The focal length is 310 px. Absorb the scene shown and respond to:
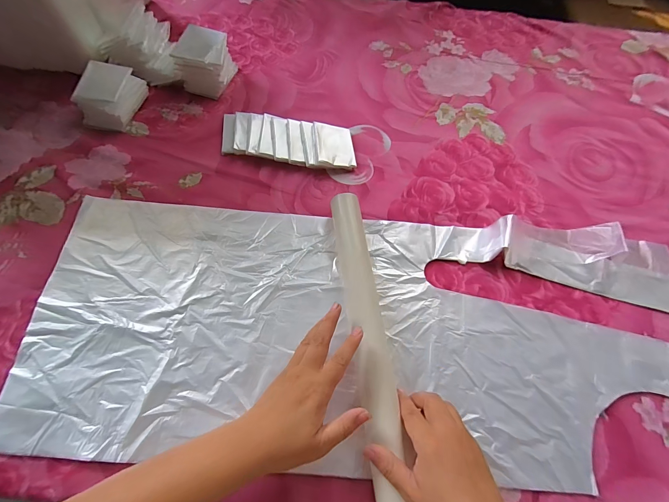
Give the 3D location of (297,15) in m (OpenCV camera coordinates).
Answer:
(-0.077, -0.491, 0.638)

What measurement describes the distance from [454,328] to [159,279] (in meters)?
0.376

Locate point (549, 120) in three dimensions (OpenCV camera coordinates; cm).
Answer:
(38.3, -23.3, 54.6)

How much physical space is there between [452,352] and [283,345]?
202mm

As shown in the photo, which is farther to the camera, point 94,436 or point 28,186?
point 28,186

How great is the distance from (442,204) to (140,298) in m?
0.427

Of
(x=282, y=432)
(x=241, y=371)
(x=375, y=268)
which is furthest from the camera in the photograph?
(x=375, y=268)

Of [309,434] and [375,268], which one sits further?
[375,268]

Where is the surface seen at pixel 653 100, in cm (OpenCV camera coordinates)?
(60.4, -28.4, 57.9)

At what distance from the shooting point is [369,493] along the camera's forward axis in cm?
29.3

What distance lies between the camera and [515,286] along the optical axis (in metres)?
0.408

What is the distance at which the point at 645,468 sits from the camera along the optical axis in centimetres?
32.7

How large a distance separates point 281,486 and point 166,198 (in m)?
0.391

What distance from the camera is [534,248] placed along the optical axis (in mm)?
428

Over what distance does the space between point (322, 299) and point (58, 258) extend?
339 mm

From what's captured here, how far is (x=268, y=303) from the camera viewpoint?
1.253 feet

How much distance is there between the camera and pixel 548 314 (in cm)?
38.8

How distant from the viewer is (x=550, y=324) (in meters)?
0.383

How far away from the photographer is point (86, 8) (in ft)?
1.555

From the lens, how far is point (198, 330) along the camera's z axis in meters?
0.363

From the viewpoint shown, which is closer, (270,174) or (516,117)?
(270,174)

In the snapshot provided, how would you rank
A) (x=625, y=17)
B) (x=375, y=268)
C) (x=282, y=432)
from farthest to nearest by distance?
(x=625, y=17) > (x=375, y=268) > (x=282, y=432)

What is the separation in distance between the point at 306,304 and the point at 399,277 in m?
0.128
